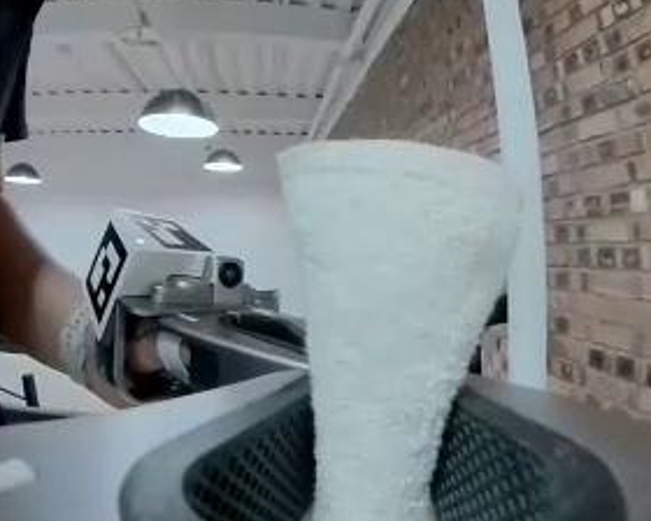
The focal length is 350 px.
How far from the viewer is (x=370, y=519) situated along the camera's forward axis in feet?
0.30

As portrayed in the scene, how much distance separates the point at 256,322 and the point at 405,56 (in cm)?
178.2

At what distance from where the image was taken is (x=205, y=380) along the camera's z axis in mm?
176

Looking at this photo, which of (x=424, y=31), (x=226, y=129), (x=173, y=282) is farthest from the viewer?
(x=226, y=129)

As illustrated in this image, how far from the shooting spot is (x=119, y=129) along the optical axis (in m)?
3.75

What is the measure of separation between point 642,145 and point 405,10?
154.5cm

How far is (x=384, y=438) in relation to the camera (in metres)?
0.09

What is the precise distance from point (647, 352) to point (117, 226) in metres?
0.84

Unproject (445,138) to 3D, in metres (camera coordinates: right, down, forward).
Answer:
(0.457, -0.468, 1.242)

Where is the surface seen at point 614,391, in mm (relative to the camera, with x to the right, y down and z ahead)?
(599, 310, 591)

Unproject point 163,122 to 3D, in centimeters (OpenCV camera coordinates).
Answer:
(-89.9, -71.7, 177.3)

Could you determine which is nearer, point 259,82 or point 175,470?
point 175,470

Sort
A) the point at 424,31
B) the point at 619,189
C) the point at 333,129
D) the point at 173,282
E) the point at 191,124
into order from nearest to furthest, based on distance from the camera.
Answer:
the point at 173,282
the point at 619,189
the point at 424,31
the point at 191,124
the point at 333,129

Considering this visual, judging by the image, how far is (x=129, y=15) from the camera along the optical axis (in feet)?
6.78

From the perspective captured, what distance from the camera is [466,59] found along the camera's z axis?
1065 mm

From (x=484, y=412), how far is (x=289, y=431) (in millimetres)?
48

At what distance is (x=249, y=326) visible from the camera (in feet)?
0.76

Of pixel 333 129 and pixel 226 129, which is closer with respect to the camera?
pixel 333 129

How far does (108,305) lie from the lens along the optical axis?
218 millimetres

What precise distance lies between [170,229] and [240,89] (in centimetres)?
364.6

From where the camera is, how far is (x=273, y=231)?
4.13 m

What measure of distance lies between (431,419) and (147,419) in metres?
0.07
